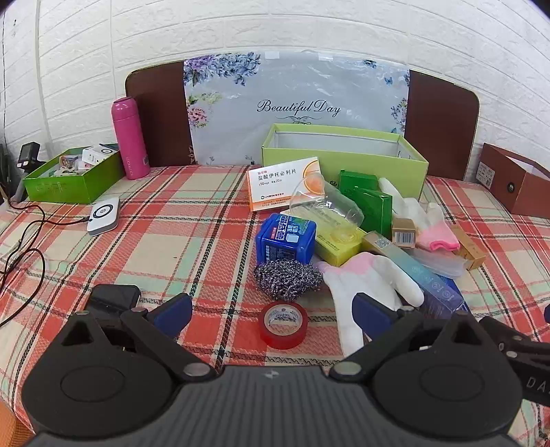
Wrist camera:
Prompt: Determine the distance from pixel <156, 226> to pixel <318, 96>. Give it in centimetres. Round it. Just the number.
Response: 40

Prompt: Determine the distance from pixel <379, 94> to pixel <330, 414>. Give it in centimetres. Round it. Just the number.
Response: 56

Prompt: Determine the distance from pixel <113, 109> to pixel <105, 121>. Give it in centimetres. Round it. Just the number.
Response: 15

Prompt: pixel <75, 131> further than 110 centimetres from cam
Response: nope

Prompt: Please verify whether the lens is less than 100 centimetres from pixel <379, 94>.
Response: yep

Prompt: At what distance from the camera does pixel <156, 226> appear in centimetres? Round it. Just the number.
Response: 37

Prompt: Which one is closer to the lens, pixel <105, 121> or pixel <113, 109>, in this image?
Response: pixel <113, 109>

